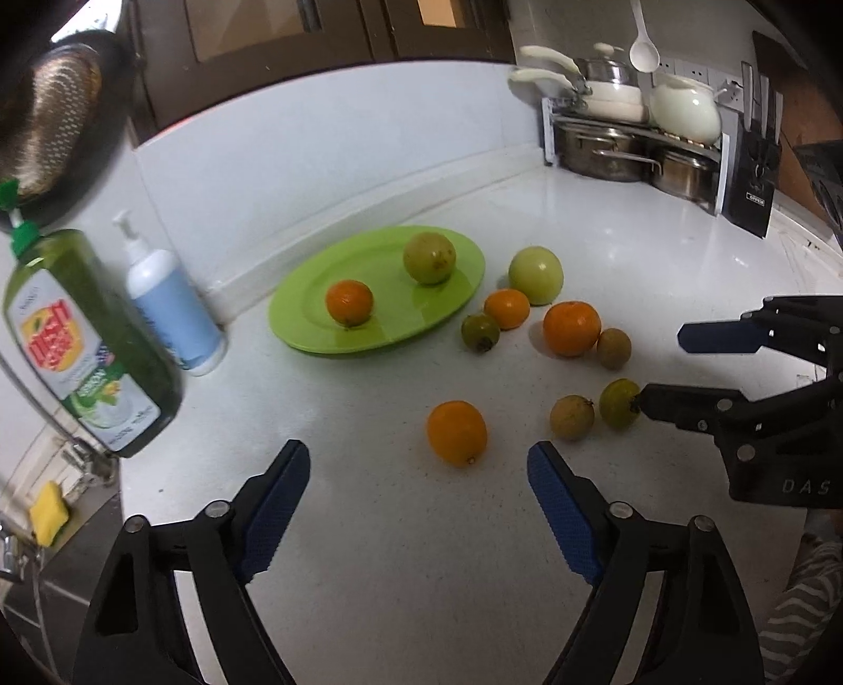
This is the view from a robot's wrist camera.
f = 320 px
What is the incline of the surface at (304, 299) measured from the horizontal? 23 degrees
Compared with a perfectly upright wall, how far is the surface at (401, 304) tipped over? 87 degrees
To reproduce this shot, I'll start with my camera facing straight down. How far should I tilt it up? 48 degrees
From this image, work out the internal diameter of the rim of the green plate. 19.6 centimetres
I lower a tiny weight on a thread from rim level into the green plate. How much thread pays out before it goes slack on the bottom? 1.6 centimetres
